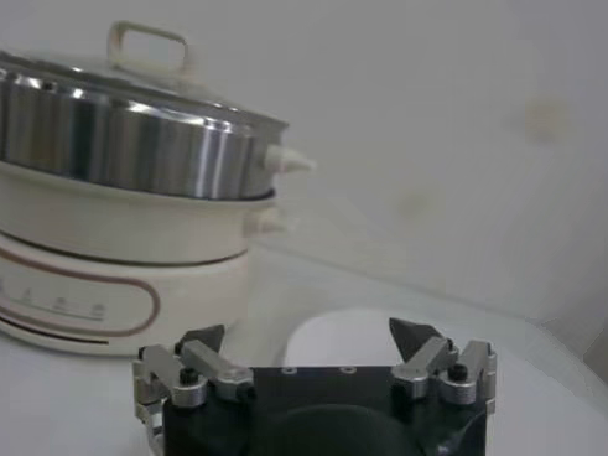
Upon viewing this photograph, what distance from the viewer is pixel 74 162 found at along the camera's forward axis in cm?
27.7

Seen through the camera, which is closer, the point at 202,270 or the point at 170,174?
the point at 170,174

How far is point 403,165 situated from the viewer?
2.273 ft

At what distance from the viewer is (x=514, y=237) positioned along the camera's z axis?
697mm

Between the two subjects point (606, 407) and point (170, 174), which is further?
point (606, 407)

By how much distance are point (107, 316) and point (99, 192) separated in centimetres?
10.1

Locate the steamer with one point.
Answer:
(113,222)

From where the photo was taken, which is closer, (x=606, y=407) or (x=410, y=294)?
(x=606, y=407)

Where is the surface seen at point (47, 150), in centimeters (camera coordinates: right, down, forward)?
(-17.6, -5.3, 27.3)

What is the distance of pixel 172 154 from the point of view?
30.1 cm

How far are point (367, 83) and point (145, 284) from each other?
1.673 ft

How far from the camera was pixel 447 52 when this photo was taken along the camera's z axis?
2.149 ft

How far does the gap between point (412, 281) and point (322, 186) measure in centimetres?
23.1

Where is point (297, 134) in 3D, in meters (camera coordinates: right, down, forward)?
(-0.011, -0.160, 0.704)

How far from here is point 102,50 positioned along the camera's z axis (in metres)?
0.72

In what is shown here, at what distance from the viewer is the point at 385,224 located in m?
0.71

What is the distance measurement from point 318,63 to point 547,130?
384 millimetres

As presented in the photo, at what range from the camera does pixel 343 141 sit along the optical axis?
69.6 cm
